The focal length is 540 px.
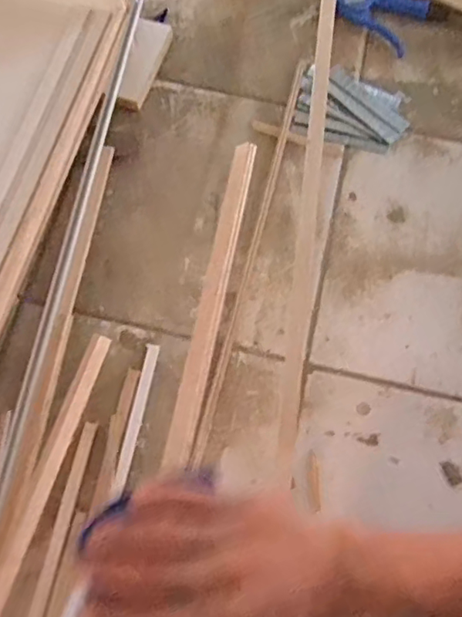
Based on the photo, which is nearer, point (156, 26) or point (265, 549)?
point (265, 549)

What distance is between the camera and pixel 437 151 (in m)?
0.619

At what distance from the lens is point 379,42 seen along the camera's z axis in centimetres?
65.3

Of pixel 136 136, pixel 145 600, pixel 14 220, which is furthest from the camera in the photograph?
pixel 136 136

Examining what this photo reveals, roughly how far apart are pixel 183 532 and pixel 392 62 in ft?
1.929

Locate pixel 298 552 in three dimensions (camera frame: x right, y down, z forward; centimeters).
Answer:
(4.3, 15.3, 35.6)

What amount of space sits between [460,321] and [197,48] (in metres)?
0.453

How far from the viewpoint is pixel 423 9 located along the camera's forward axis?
65.7 centimetres

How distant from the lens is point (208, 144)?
0.618 metres

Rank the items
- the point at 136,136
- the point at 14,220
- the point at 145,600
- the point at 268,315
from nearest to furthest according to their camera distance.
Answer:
1. the point at 145,600
2. the point at 14,220
3. the point at 268,315
4. the point at 136,136

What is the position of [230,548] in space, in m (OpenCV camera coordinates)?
(0.000, 0.145, 0.343)

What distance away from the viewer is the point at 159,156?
2.021 feet

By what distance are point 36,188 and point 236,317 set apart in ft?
0.765

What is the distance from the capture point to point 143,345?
0.560 meters

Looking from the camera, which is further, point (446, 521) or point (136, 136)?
point (136, 136)

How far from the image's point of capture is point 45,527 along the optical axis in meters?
0.521

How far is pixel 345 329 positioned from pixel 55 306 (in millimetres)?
289

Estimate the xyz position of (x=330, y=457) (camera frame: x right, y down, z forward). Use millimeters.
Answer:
(97, 143, 535)

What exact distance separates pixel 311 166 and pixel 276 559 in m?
0.355

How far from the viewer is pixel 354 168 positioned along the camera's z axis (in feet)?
2.000

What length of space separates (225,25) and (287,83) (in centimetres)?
12.1

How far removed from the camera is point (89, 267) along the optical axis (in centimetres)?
58.2
